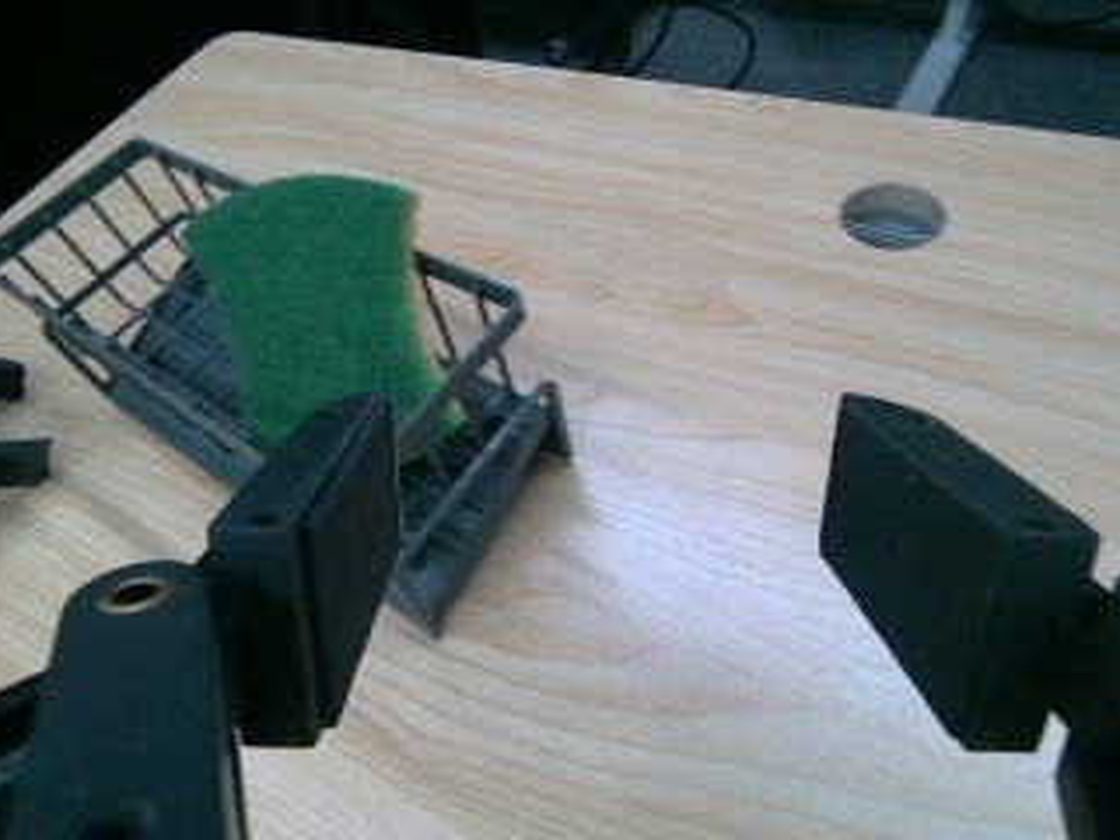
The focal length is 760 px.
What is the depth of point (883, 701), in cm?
25.2
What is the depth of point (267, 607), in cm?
7.2
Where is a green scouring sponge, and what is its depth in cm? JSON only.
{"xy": [302, 243], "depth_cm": 24.3}
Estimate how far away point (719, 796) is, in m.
0.245
